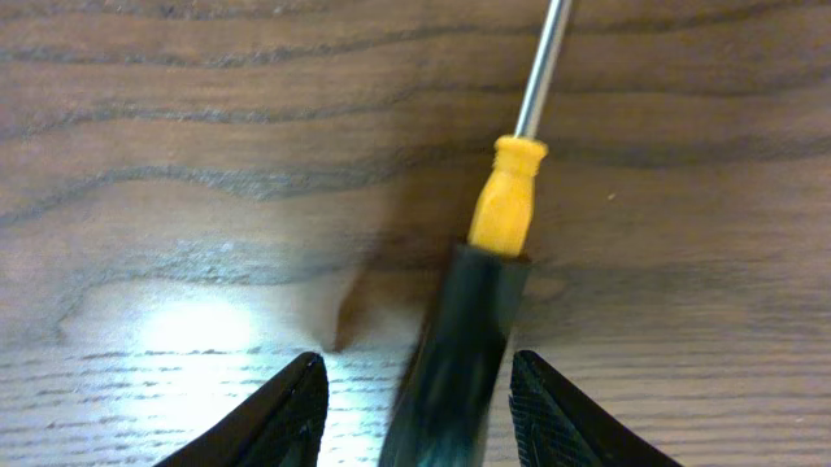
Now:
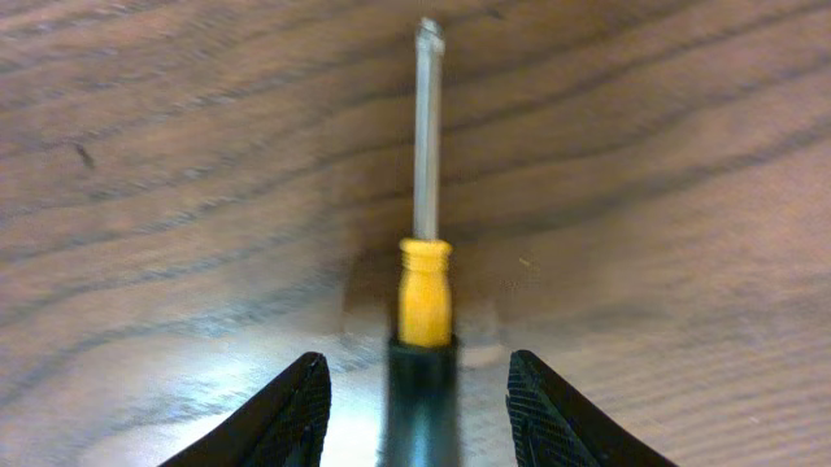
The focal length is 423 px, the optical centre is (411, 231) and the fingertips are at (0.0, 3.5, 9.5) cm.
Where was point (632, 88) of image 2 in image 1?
[785, 29]
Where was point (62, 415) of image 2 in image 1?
[79, 248]
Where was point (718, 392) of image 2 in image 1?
[769, 383]
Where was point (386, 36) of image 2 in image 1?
out of view
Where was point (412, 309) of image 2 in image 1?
[491, 210]
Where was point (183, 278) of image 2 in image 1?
[239, 126]
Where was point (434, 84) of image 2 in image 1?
out of view
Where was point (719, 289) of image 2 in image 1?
[808, 276]
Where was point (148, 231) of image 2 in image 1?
[212, 64]
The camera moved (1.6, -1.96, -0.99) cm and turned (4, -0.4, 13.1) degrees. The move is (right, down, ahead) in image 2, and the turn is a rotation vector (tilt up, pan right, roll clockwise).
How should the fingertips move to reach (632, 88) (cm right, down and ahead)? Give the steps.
In image 1: (785, 29)
Lens distortion: small
Without the rotation = (785, 29) rotated by (-4, 0.4, -13.1) degrees = (726, -13)
Disparity in y = -13 − 88 = -101 px
Pixels from centre = -13 − 231 = -244 px
Depth = (focal length × move down − pixels from centre × move ahead) ÷ disparity = (423 × (-1.96) − (-244) × (-0.99)) ÷ (-101) = (-829.08 − 241.56) ÷ (-101) = -1070.64 ÷ (-101) = 10.6 cm
Right of the camera = (x − centre x) × depth ÷ focal length = (632 − 411) × 10.6 ÷ 423 = 5.5 cm
Down from the camera = (y − centre y) × depth ÷ focal length = (88 − 231) × 10.6 ÷ 423 = -3.6 cm
From the fingertips = (right, down, depth) − fingertips = (5.5, -3.6, 10.6) − (0.0, 3.5, 9.5) = (5.5, -7.1, 1.1) cm
Between the fingers? no
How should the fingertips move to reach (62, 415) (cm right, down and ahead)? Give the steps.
In image 1: (79, 248)
Lens distortion: small
Without the rotation = (79, 248) rotated by (-4, 0.4, -13.1) degrees = (96, 352)
Disparity in y = 352 − 415 = -63 px
Pixels from centre = 352 − 231 = 121 px
Depth = (focal length × move down − pixels from centre × move ahead) ÷ disparity = (423 × (-1.96) − 121 × (-0.99)) ÷ (-63) = (-829.08 − (-119.79)) ÷ (-63) = -709.29 ÷ (-63) = 11.3 cm
Right of the camera = (x − centre x) × depth ÷ focal length = (62 − 411) × 11.3 ÷ 423 = -9.3 cm
Down from the camera = (y − centre y) × depth ÷ focal length = (415 − 231) × 11.3 ÷ 423 = 4.9 cm
From the fingertips = (right, down, depth) − fingertips = (-9.3, 4.9, 11.3) − (0.0, 3.5, 9.5) = (-9.3, 1.4, 1.8) cm
Between the fingers? no
